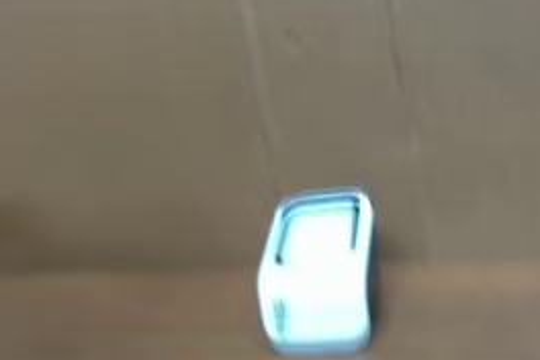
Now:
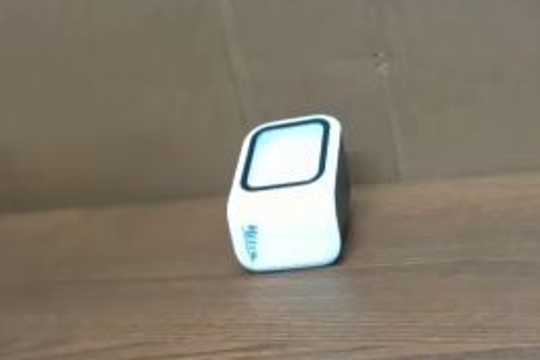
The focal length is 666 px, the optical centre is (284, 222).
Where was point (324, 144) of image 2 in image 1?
[354, 221]
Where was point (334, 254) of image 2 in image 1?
[363, 336]
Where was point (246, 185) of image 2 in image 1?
[277, 258]
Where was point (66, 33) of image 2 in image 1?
[109, 104]
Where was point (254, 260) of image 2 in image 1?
[283, 337]
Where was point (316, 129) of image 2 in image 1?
[346, 205]
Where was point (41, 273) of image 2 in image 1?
[71, 335]
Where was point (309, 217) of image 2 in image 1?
[339, 296]
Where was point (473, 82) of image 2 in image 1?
[501, 170]
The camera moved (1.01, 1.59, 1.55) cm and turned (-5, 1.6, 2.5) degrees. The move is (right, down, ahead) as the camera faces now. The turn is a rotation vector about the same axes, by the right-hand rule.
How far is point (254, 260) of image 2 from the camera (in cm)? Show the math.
Match in image 1: (283, 337)
Lens distortion: small
With the camera's turn undone = (283, 337) rotated by (5, -1.6, -2.5) degrees = (268, 278)
Disparity in y = 278 − 260 = 18 px
Pixels from centre = 278 − 222 = 56 px
Depth = (focal length × move down − pixels from centre × move ahead) ÷ disparity = (666 × 1.59 − 56 × 1.55) ÷ 18 = (1058.94 − 86.8) ÷ 18 = 972.14 ÷ 18 = 54.0 cm
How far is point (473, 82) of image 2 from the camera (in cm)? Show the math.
Match in image 1: (501, 170)
Lens distortion: small
With the camera's turn undone = (501, 170) rotated by (5, -1.6, -2.5) degrees = (479, 103)
Disparity in y = 103 − 82 = 21 px
Pixels from centre = 103 − 222 = -119 px
Depth = (focal length × move down − pixels from centre × move ahead) ÷ disparity = (666 × 1.59 − (-119) × 1.55) ÷ 21 = (1058.94 − (-184.45)) ÷ 21 = 1243.39 ÷ 21 = 59.2 cm
